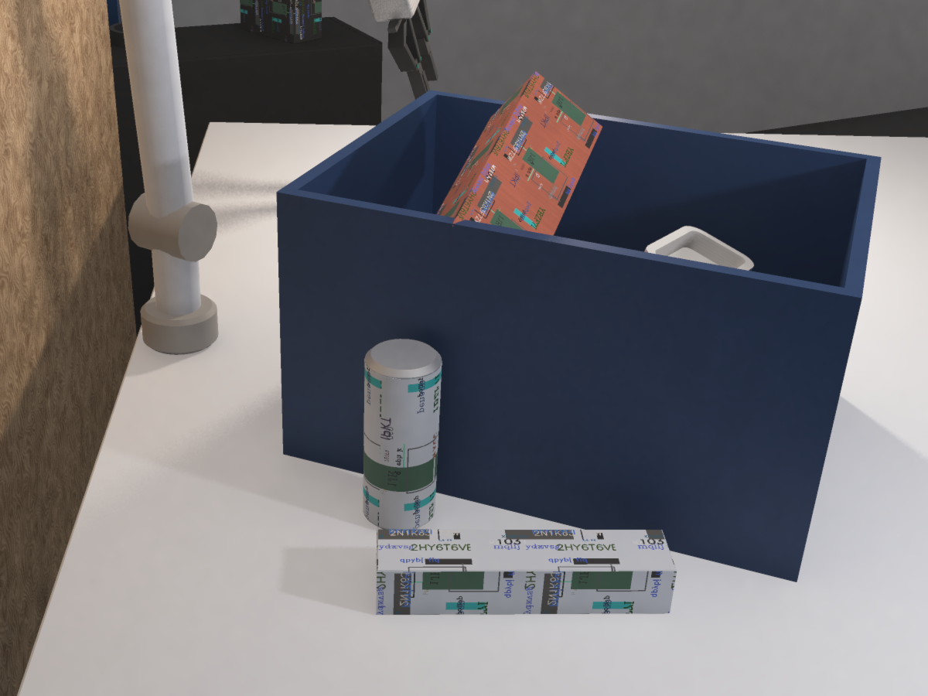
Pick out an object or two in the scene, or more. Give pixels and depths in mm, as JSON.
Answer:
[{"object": "box", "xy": [523, 571], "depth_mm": 762}]

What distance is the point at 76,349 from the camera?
4.677 ft

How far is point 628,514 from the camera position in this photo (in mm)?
847

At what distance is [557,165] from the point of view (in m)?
0.88

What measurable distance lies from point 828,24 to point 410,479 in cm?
413.6

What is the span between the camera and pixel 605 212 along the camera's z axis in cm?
106.5

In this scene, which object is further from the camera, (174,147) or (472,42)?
(472,42)

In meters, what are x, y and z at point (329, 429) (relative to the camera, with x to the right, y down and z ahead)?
(-0.103, 0.063, 0.907)

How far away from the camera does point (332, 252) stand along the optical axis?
837mm

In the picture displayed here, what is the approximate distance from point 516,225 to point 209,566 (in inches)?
12.50

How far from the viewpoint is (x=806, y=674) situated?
2.435ft

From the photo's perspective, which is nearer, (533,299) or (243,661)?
(243,661)

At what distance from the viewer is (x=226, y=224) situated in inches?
53.07

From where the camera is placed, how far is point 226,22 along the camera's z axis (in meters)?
3.32

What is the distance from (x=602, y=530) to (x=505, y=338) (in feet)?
0.48

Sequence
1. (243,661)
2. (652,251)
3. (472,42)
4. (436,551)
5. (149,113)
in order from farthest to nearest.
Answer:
(472,42) > (149,113) > (652,251) > (436,551) > (243,661)

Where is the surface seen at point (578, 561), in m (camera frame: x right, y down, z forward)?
(0.075, 0.140, 0.772)

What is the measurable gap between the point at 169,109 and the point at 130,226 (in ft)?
0.39
